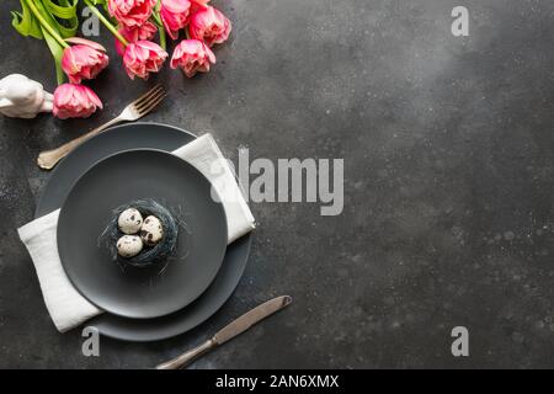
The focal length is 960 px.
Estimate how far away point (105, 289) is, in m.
1.17
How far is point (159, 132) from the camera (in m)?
1.19
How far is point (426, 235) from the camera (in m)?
1.24
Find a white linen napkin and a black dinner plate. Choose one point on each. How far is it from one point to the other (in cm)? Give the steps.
White linen napkin: pixel (46, 235), depth ≈ 118.8 cm
Black dinner plate: pixel (230, 257), depth ≈ 118.5 cm
Difference across the image ≈ 23.1 cm
Depth difference = 118.8 - 118.5 = 0.3 cm
Straight-line distance = √(difference across the image² + depth difference²) = √(23.1² + 0.3²) = 23.1 cm
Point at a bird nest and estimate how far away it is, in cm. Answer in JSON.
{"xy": [147, 253], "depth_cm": 113.2}
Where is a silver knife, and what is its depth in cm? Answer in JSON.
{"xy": [229, 331], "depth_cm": 119.8}
